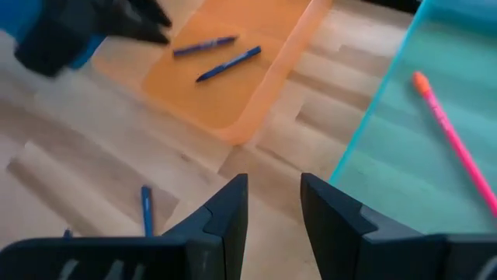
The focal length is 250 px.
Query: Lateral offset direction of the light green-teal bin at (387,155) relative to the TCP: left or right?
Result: That's right.
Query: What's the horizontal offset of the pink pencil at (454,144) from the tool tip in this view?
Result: 0.181m right or so.
